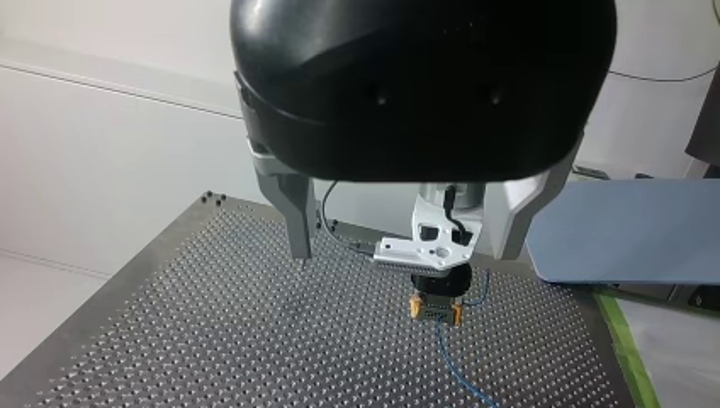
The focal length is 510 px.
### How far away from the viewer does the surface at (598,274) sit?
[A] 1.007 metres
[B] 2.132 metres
[A]

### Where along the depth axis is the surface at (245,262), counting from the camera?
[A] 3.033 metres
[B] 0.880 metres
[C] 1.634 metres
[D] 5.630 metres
[B]

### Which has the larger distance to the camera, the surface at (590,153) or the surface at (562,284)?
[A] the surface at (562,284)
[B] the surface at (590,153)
[B]

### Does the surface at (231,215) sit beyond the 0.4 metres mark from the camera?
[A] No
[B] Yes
[B]

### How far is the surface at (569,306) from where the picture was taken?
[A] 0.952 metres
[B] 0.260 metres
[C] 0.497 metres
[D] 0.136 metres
[A]

